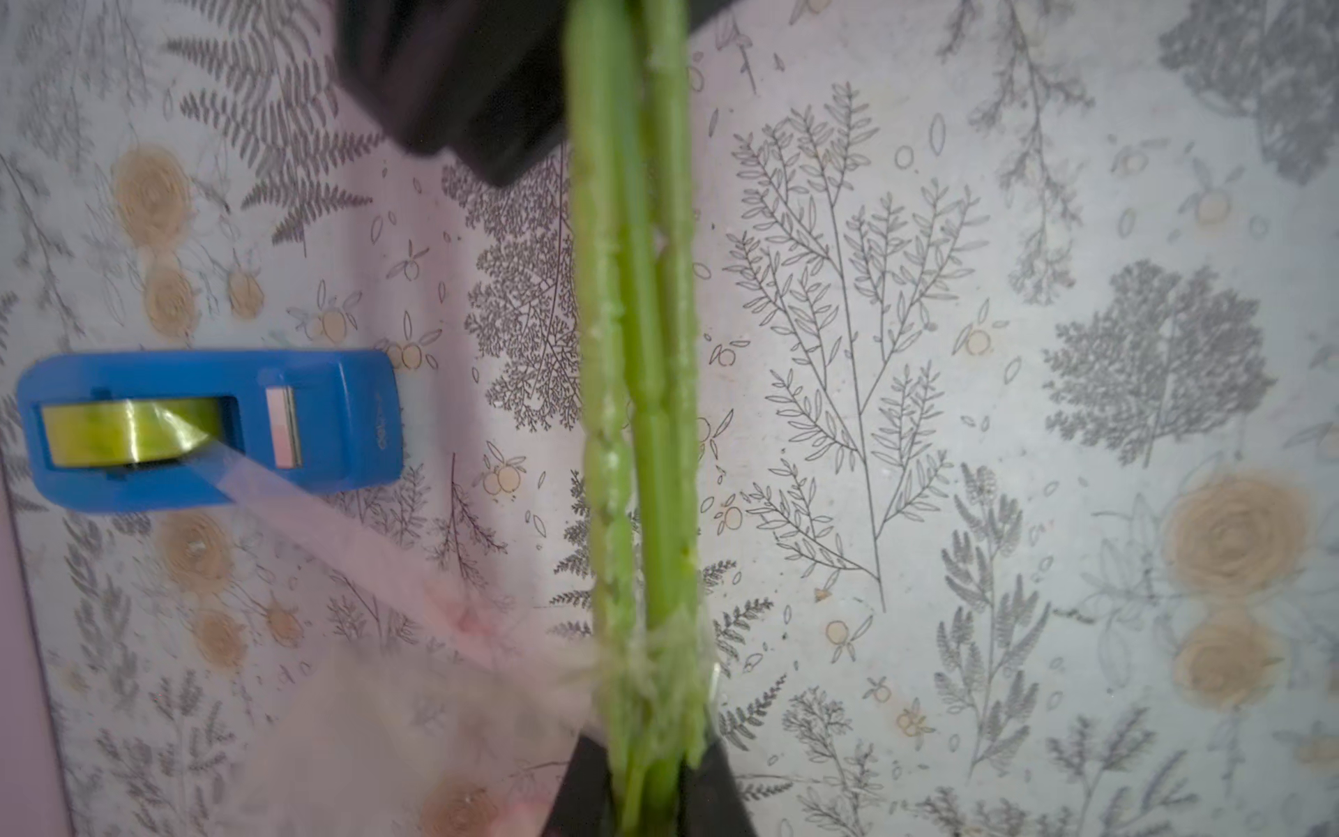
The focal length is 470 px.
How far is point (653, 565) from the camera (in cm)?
7.2
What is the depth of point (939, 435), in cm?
16.4
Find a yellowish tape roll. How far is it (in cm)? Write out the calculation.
Position in the image: (100, 434)
Edges: (131, 400), (135, 463)
Size in the image = sqrt((135 - 131)^2 + (463 - 400)^2) = 63 px
Physical size ≈ 1.9 cm
Depth = focal length * physical size / size in the image = 470 * 1.9 / 63 = 14.2 cm
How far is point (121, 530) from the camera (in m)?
0.222
